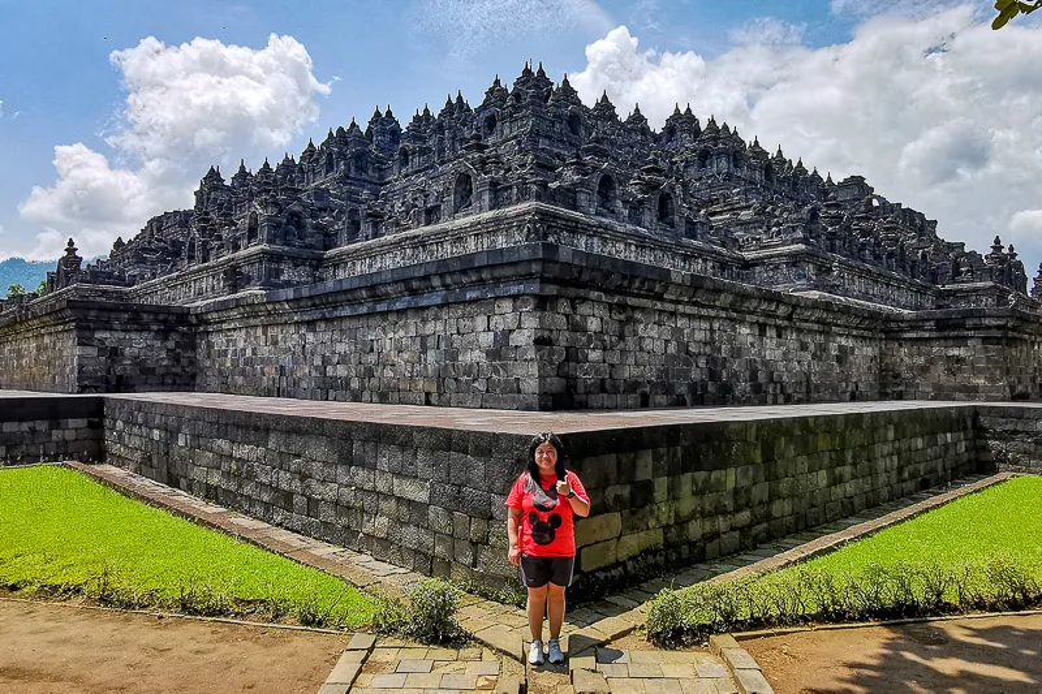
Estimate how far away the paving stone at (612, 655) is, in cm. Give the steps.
Edges: (596, 656), (628, 656)
Physical size ≈ 19.1 cm
Apparent size = 628 - 596 = 32 px
Focal length ≈ 710 px
Distance from the camera = focal length × physical size / apparent size = 710 × 19.1 / 32 = 423.8 cm
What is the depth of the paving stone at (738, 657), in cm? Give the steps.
Edges: (721, 652), (760, 668)
Physical size ≈ 23.9 cm
Apparent size = √((760 - 721)² + (668 - 652)²) = 42 px
Distance from the camera = focal length × physical size / apparent size = 710 × 23.9 / 42 = 404.0 cm
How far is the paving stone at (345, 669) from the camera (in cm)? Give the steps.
Edges: (325, 682), (361, 662)
Physical size ≈ 22.3 cm
Apparent size = √((361 - 325)² + (682 - 662)²) = 41 px
Distance from the camera = focal length × physical size / apparent size = 710 × 22.3 / 41 = 386.2 cm
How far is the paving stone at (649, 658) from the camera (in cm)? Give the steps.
Edges: (630, 657), (662, 657)
Physical size ≈ 18.3 cm
Apparent size = 662 - 630 = 32 px
Distance from the camera = focal length × physical size / apparent size = 710 × 18.3 / 32 = 406.0 cm
